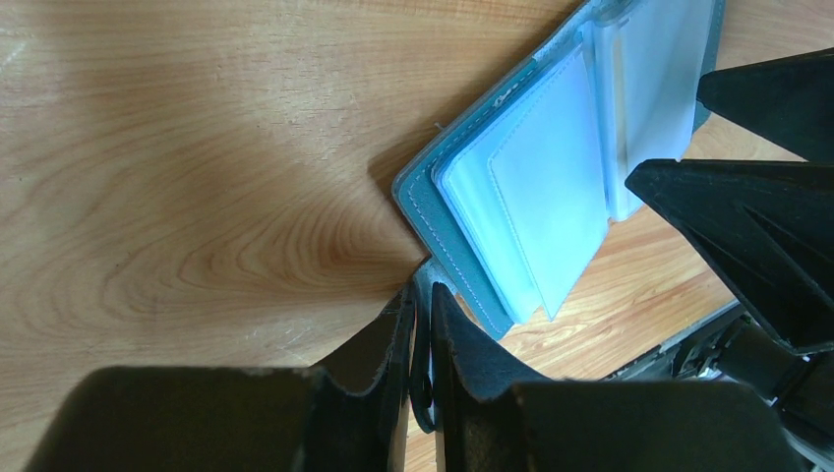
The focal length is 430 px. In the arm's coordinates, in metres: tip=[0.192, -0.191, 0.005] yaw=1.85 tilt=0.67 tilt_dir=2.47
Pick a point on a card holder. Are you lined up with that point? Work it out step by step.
Card holder: at (510, 192)
Where the gripper would land, going straight down: (414, 284)
Offset right in the picture ≈ 0.027 m
Offset up in the picture ≈ 0.035 m
Picture right, in the arm's axes = (cos(yaw), sin(yaw)) = (cos(1.85), sin(1.85)) = (-0.276, 0.961)
Picture up, in the arm's axes = (-sin(yaw), cos(yaw)) = (-0.961, -0.276)
Move = offset right · picture right + offset up · picture up = 0.027 · (-0.276, 0.961) + 0.035 · (-0.961, -0.276) = (-0.041, 0.016) m
New position = tip + move = (0.192, -0.191) + (-0.041, 0.016) = (0.151, -0.175) m
Distance to move = √((-0.041)² + 0.016²) = 0.044 m
Lined up (within 0.02 m)? 0.044 ≥ 0.02, so no
